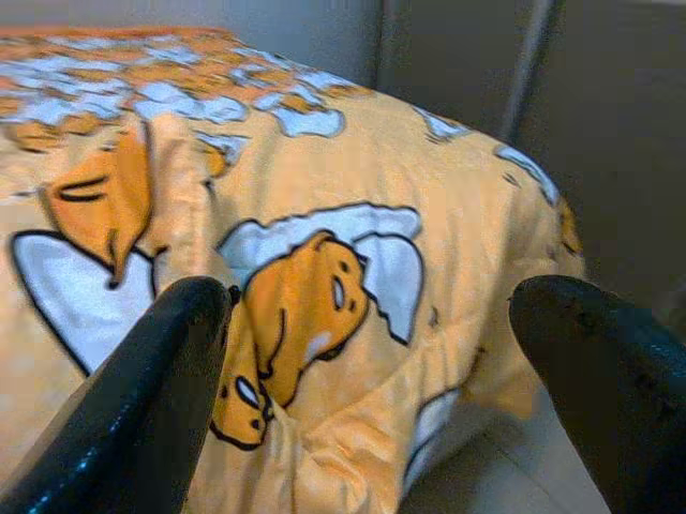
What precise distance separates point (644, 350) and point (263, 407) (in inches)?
11.84

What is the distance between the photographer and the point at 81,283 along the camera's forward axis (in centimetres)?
32.1

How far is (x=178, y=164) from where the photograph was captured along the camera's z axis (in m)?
0.35

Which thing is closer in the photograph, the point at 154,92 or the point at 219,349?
the point at 219,349

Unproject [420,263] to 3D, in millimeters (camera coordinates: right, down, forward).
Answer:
(81, 10, 458)

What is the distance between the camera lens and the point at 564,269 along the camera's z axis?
2.114ft

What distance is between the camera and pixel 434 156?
587 mm

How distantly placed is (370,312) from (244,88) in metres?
0.57

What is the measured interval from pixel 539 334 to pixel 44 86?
2.920ft

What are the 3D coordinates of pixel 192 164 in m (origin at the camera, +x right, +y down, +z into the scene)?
(-0.122, -0.072, 0.353)

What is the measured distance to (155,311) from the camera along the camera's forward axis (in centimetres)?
8.2

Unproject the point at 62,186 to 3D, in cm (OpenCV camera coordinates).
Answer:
(-23.2, -5.6, 36.1)

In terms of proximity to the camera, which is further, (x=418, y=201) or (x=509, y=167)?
(x=509, y=167)

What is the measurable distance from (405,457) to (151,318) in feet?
1.14

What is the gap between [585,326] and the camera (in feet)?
0.26

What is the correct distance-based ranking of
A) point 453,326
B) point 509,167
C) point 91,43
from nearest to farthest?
point 453,326
point 509,167
point 91,43

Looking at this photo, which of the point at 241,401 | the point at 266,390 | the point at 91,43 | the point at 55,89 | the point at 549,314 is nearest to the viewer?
the point at 549,314

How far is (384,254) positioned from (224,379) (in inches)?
8.03

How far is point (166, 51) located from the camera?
103.8 centimetres

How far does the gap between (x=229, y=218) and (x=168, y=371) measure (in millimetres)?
363

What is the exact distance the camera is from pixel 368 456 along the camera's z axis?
1.193 feet

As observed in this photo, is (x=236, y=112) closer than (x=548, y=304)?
No

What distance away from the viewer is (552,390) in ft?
0.30
